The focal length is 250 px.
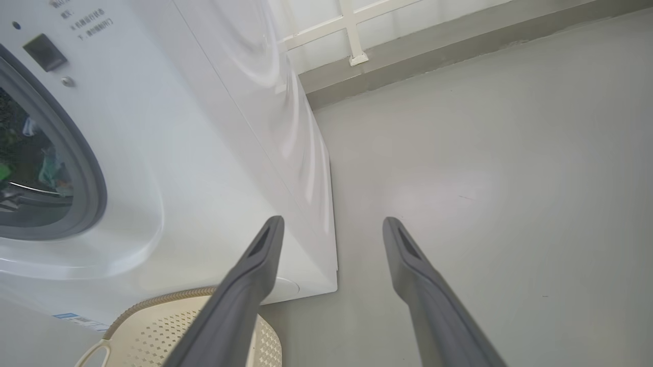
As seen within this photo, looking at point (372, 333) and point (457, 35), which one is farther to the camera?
point (457, 35)

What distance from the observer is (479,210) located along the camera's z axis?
1.638 ft

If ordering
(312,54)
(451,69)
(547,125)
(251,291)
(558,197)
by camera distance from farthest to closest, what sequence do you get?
(312,54) > (451,69) > (547,125) > (558,197) > (251,291)

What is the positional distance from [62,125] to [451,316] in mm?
334

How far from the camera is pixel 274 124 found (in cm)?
35.3

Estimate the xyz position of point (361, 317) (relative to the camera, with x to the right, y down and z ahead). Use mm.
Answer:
(67, 203, 438)

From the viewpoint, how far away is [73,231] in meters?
0.330

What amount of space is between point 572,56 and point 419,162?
0.638 m

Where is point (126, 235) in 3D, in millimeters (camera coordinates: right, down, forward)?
(-274, 46, 341)

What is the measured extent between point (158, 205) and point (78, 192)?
9.4cm

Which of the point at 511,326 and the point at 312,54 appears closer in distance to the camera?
the point at 511,326

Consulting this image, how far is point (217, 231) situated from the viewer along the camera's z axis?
31.2 centimetres

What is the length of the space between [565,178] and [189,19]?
0.664 metres

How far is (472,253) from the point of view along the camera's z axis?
448 mm

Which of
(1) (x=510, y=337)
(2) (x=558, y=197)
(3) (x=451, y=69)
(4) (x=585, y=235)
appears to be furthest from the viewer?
(3) (x=451, y=69)

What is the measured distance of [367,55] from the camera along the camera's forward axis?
1054 mm

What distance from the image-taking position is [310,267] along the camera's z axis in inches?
15.29

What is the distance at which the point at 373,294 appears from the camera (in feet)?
1.505

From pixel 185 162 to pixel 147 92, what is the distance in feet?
0.218

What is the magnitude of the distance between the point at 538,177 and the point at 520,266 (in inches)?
8.63

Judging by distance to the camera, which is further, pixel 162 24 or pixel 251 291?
pixel 162 24

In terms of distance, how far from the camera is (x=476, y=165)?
0.578m

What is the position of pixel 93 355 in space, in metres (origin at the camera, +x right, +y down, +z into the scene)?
(-0.372, 0.247, 0.384)
